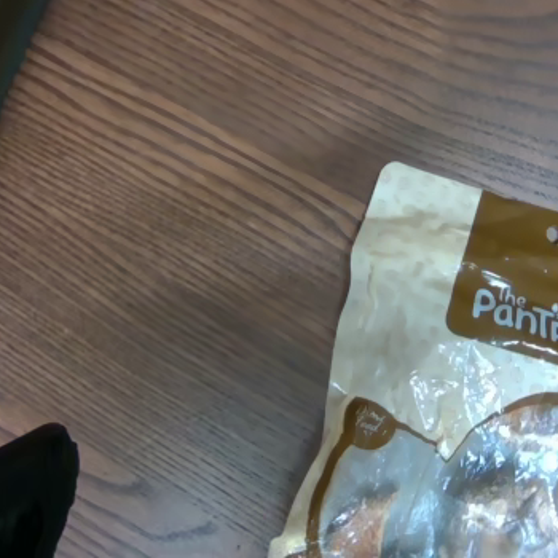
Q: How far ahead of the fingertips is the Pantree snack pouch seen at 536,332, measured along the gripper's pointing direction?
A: 3.8in from the fingertips.
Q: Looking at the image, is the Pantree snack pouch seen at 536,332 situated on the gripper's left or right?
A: I'm going with right.
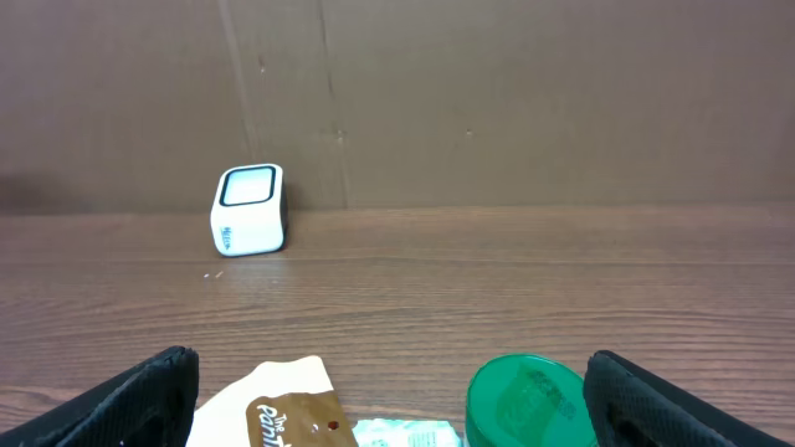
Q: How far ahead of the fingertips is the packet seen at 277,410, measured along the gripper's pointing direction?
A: 4.7in from the fingertips.
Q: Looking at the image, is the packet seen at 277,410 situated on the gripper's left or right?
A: I'm going with left.
